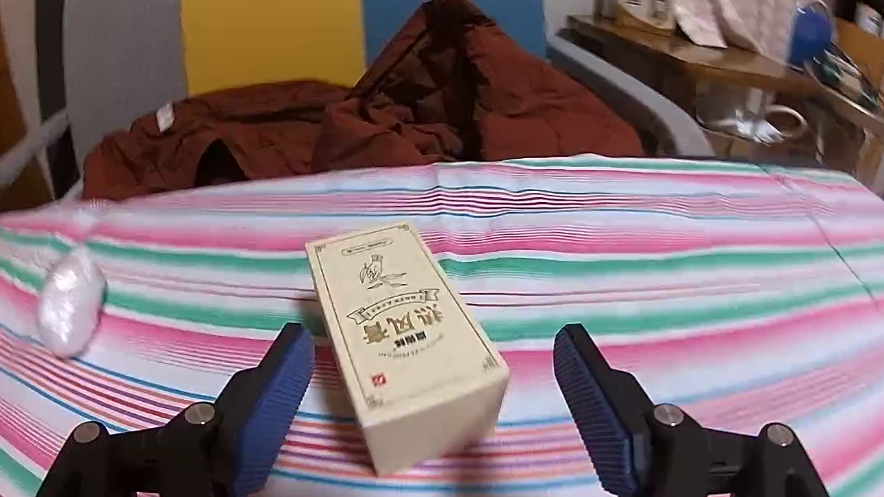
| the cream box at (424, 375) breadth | 5.0 centimeters |
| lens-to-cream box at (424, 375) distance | 12.9 centimeters |
